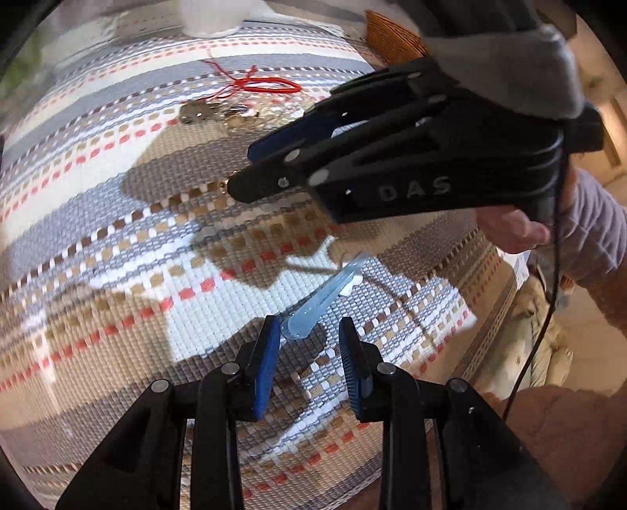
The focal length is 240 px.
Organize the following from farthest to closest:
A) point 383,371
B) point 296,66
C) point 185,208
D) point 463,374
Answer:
point 296,66, point 463,374, point 185,208, point 383,371

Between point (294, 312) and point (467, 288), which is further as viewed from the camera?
point (467, 288)

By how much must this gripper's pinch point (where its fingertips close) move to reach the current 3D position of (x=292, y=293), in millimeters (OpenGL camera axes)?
(-11, 16, -6)

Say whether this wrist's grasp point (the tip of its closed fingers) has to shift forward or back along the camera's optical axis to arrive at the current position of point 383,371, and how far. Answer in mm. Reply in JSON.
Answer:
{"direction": "back", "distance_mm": 57}

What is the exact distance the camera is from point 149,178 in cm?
11.9

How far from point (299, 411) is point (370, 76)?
0.647ft

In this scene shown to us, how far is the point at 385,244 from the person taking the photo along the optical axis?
172 mm

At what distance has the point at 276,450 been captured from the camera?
0.347 feet

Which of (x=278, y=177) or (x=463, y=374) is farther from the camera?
(x=463, y=374)

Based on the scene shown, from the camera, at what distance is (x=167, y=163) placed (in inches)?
4.95

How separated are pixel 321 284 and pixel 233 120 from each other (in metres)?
0.136

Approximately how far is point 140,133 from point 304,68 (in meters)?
0.185

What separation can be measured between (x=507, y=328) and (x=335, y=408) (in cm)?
25.8

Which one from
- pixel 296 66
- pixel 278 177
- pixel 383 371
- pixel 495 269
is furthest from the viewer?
pixel 495 269

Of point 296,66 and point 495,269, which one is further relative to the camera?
point 495,269

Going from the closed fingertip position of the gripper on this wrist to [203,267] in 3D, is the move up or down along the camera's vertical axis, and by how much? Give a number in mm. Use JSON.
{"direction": "up", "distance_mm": 31}

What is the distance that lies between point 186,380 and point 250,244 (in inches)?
3.31

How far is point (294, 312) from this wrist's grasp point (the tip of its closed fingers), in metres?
0.011

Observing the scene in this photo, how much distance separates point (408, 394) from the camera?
0.061 m

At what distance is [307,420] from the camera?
118mm

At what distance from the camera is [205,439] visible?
4.5 centimetres

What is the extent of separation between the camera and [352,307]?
14.9cm

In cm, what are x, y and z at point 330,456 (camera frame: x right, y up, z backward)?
(1.2, -12.3, -11.4)

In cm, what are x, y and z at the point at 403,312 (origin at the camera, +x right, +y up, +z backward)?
(6.6, -3.7, -16.2)

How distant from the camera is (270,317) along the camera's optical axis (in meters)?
0.116

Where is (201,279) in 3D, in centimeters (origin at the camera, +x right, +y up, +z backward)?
(-5.9, -1.0, -11.9)
